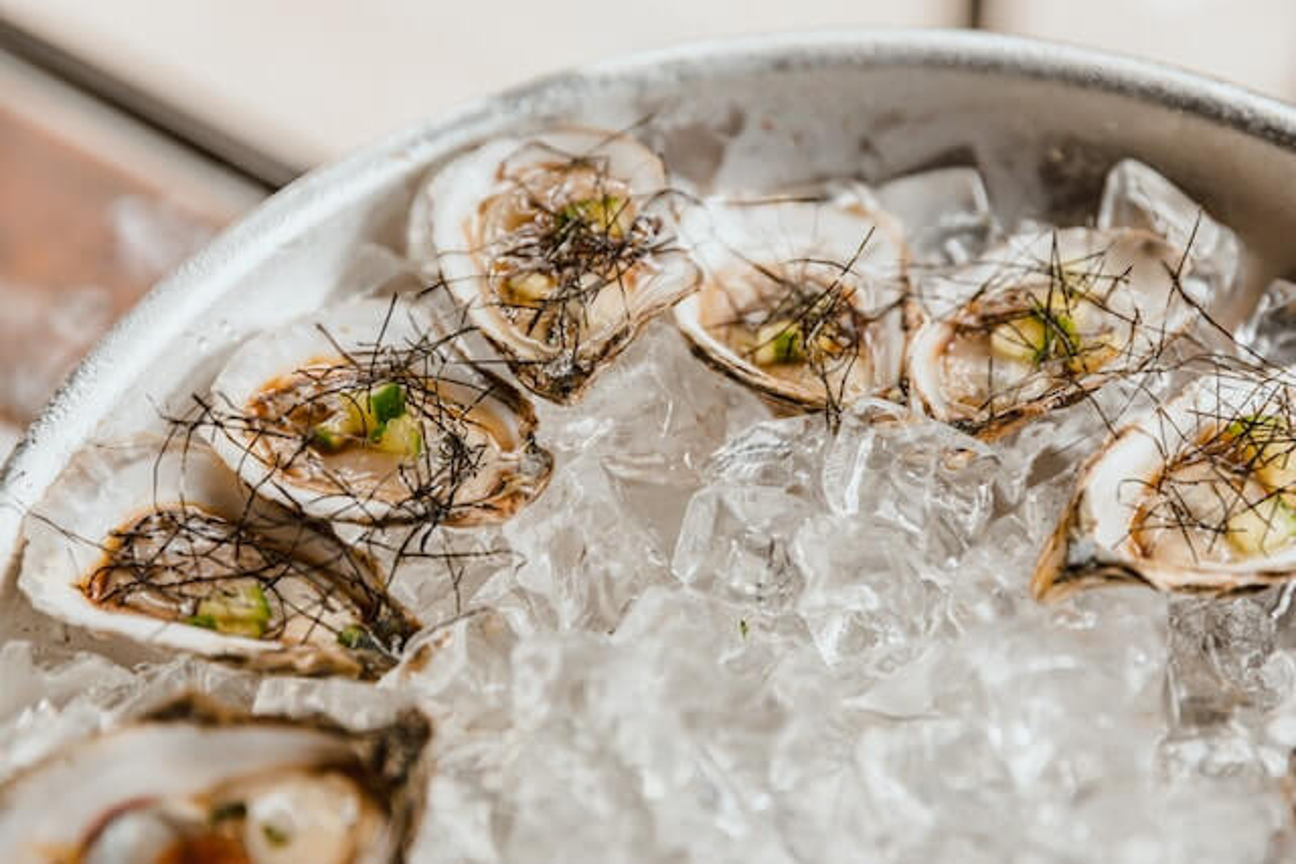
<question>Tell me the actual length of the oyster located at (205, 567).</question>
<answer>8.0 centimeters</answer>
<question>Now find how far the white shell located at (124, 500) is from the oyster located at (205, 567).</question>
<answer>2.1 centimeters</answer>
<question>longest dimension the white shell located at (124, 500)</question>
<answer>7.9 centimeters</answer>
